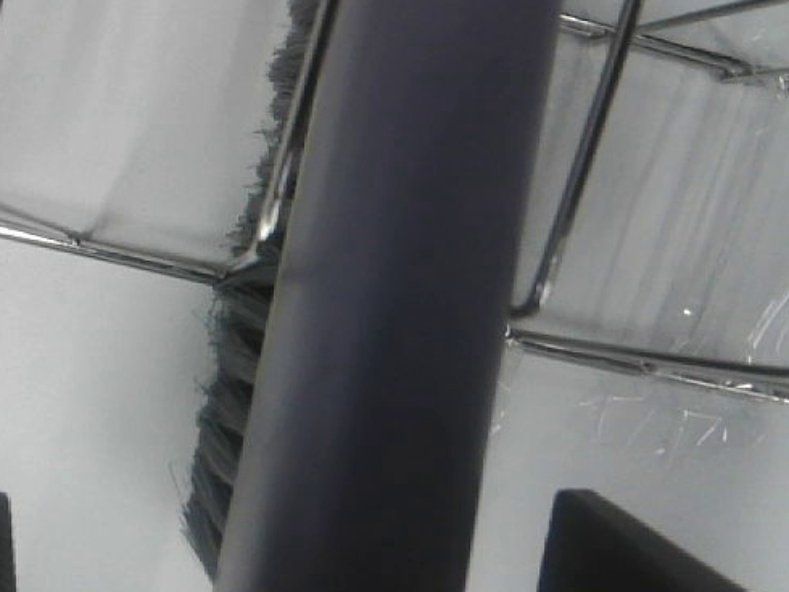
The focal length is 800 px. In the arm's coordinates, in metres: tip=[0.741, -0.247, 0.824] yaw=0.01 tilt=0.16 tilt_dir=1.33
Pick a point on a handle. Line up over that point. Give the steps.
Handle: pixel (392, 386)
Going straight down, the gripper lands at: (280, 549)
Gap right in the image ≈ 0.010 m
Gap up in the image ≈ 0.032 m
Image right, in the arm's axes = (cos(yaw), sin(yaw)) = (cos(0.01), sin(0.01)) = (1.000, 0.010)
Image up, in the arm's axes = (-sin(yaw), cos(yaw)) = (-0.010, 1.000)
Move = gap right × image right + gap up × image up = 0.010 × (1.000, 0.010) + 0.032 × (-0.010, 1.000) = (0.010, 0.032) m
Target = tip + move = (0.741, -0.247) + (0.010, 0.032) = (0.751, -0.215) m
Distance to move = √(0.010² + 0.032²) = 0.034 m
Lined up before moving (within 0.02 m)? 0.034 ≥ 0.02, so no
